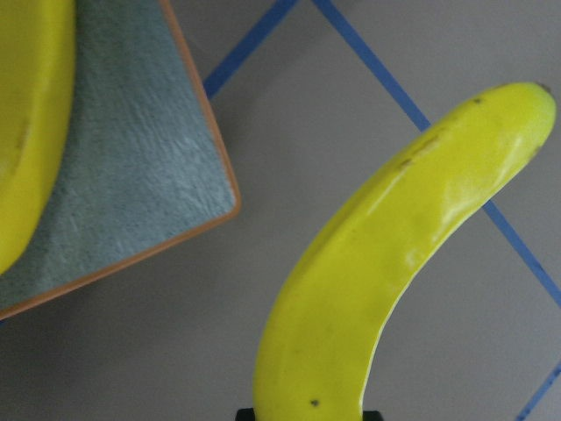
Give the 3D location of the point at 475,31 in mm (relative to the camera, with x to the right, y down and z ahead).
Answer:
(149, -138, 309)

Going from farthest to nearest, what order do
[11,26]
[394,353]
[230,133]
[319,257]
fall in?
[394,353] > [230,133] > [11,26] > [319,257]

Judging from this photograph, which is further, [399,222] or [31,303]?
[31,303]

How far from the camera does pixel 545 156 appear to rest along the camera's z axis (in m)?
0.348

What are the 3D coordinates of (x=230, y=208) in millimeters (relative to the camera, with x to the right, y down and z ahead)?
(-26, -2, 209)

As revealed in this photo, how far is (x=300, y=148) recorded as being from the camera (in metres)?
0.283

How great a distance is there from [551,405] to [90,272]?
441 mm

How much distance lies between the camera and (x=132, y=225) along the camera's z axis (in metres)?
0.210

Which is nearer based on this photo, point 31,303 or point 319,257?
point 319,257

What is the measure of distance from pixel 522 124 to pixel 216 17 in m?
0.191

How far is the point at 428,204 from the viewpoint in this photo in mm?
133

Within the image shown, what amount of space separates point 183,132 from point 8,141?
0.076 meters

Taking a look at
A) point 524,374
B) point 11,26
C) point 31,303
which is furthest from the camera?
point 524,374

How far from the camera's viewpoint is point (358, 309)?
13.1 cm

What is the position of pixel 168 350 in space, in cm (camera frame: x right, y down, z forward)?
(-7.6, 9.4, 27.8)

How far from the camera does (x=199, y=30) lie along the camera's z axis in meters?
0.253

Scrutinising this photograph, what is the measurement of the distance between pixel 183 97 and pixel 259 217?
0.342 feet

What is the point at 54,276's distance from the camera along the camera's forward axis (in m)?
0.200

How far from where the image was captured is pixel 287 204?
0.941 ft

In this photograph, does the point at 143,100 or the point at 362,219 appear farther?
the point at 143,100

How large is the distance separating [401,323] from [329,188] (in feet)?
0.427

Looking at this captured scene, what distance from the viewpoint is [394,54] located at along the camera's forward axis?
293 millimetres

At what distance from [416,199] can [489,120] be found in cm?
4.0
